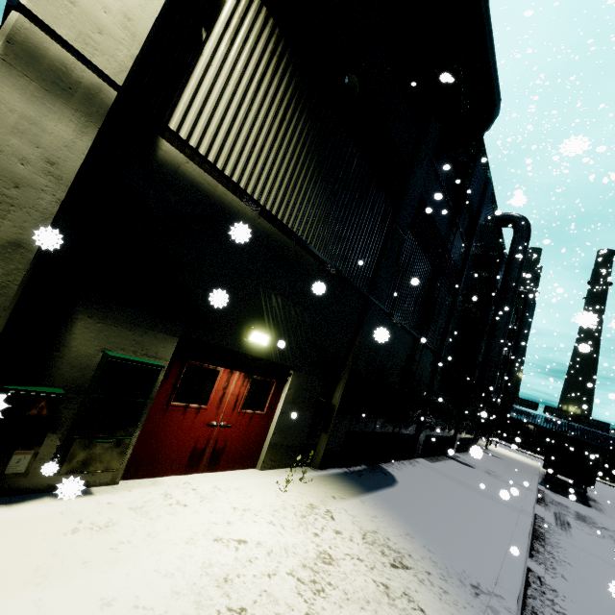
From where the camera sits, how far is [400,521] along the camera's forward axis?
22.2 feet

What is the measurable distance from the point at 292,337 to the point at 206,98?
4616mm

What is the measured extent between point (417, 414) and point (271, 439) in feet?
31.6

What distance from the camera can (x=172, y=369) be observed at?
5.02 metres

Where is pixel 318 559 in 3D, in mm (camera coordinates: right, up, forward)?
(160, -3647, 4445)

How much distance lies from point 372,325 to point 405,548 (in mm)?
5259

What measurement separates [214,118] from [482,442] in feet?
118

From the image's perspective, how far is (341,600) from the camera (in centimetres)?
382

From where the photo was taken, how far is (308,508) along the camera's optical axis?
588cm

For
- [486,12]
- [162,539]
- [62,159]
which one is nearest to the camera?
[62,159]

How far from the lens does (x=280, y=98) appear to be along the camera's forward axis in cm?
563

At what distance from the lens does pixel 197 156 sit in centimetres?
439

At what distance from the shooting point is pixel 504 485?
1525 cm

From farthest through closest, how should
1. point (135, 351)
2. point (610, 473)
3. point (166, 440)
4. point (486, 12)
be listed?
point (610, 473)
point (486, 12)
point (166, 440)
point (135, 351)

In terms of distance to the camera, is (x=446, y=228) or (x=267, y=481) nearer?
(x=267, y=481)

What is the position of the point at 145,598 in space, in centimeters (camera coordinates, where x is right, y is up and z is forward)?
(-156, -280, 296)

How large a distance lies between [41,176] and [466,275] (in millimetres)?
16864

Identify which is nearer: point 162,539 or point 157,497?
point 162,539

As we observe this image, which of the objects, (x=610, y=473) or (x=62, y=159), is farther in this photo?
(x=610, y=473)

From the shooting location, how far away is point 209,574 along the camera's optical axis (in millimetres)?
3504

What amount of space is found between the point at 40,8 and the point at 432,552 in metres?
9.59

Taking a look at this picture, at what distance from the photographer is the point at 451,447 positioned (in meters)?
20.3

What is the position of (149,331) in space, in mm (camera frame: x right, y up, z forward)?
(-2329, -347, 4531)
